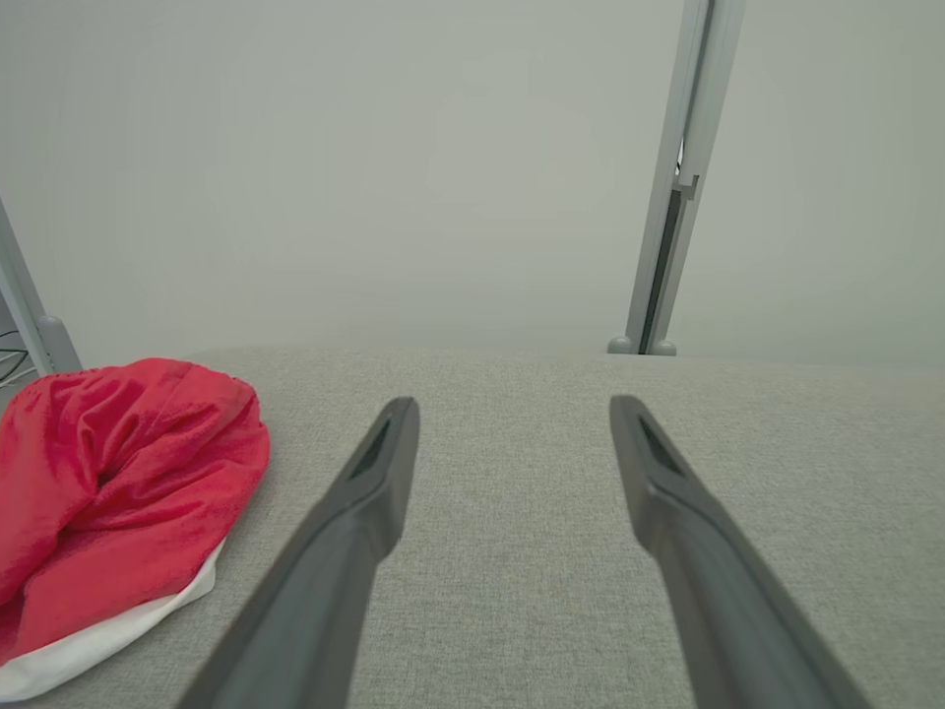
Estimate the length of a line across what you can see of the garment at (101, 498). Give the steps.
Real span ≈ 14.6 cm
Endpoints: (9, 659), (180, 362)
Span in pixels = sqrt((180 - 9)^2 + (659 - 362)^2) = 343 px
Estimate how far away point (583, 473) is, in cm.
31.2
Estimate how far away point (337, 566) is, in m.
0.068
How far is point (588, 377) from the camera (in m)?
0.436
